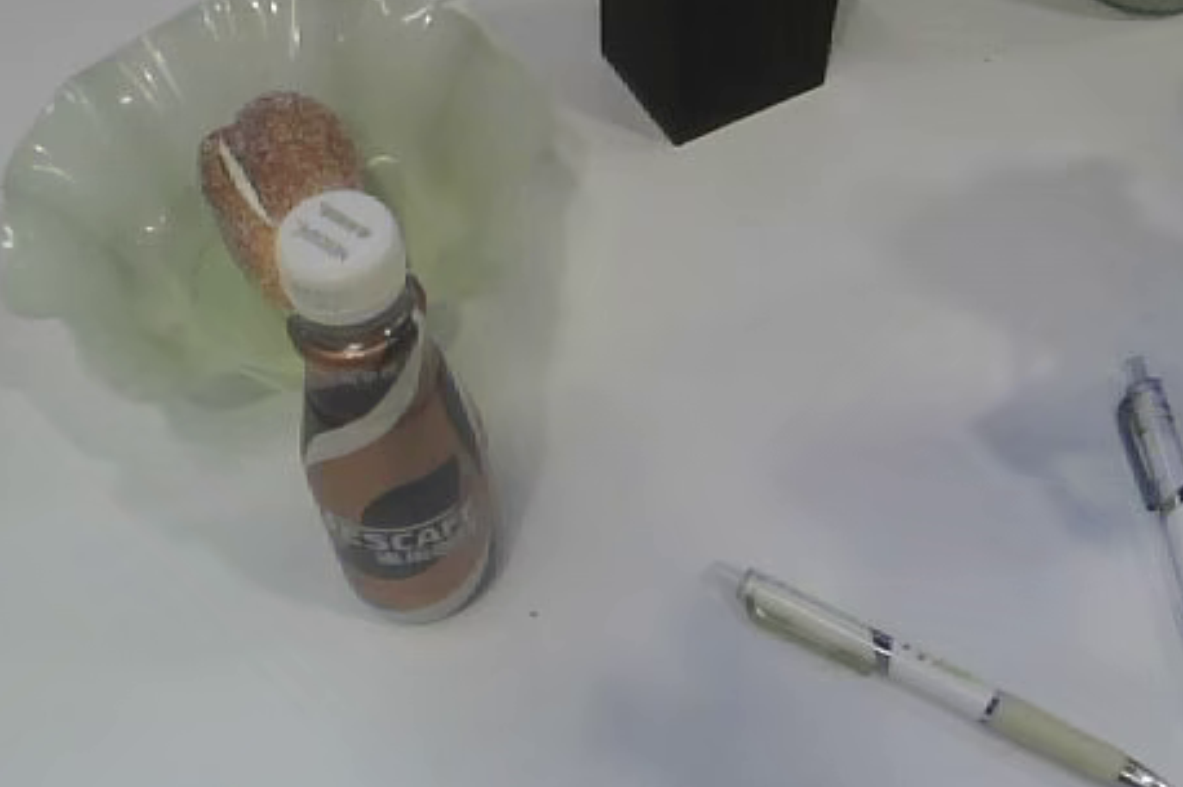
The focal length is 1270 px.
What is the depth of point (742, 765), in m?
0.40
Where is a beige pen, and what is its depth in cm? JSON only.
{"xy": [776, 605], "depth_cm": 41.7}
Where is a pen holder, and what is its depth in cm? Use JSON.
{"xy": [706, 50], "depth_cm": 50.2}
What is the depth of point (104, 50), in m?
0.63
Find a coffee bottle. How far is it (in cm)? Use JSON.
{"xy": [391, 429], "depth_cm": 35.3}
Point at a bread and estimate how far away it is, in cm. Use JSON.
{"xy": [288, 148], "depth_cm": 47.7}
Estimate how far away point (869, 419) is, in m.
0.46
